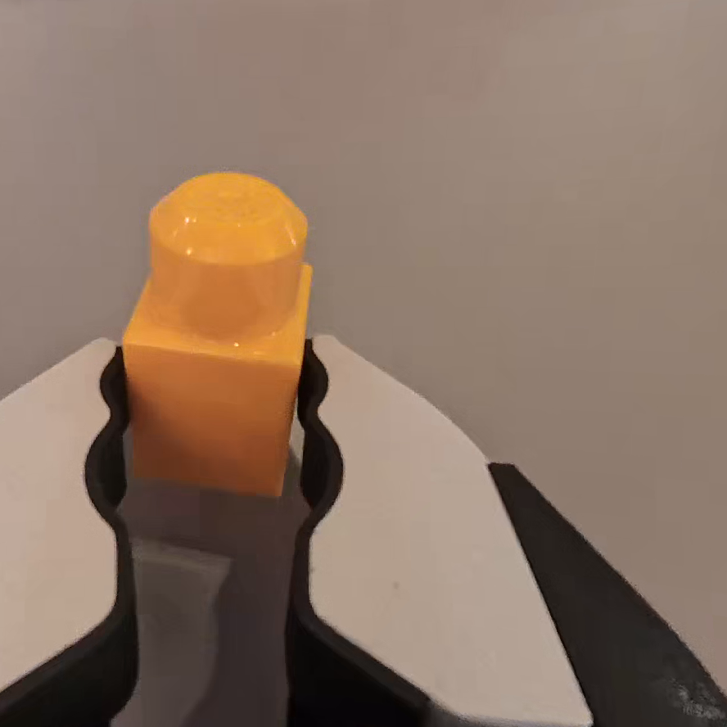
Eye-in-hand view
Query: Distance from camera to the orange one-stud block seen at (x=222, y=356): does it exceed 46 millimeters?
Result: yep
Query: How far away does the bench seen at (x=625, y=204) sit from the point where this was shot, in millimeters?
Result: 221 millimeters, roughly.
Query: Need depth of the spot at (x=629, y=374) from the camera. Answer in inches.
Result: Looks like 7.8 inches.
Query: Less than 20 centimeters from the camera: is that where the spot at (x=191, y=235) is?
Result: yep
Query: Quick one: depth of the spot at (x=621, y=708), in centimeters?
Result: It's about 6.8 centimeters away.
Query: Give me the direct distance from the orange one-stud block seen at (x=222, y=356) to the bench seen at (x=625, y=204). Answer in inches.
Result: Best guess: 6.1 inches.
